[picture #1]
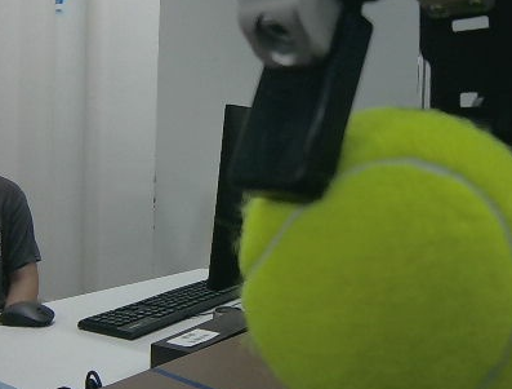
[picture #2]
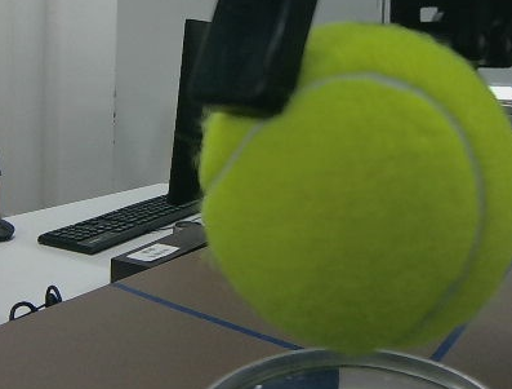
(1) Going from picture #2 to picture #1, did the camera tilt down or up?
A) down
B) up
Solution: B
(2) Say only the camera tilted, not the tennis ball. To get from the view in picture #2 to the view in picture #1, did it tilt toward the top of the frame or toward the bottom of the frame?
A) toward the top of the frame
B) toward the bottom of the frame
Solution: A
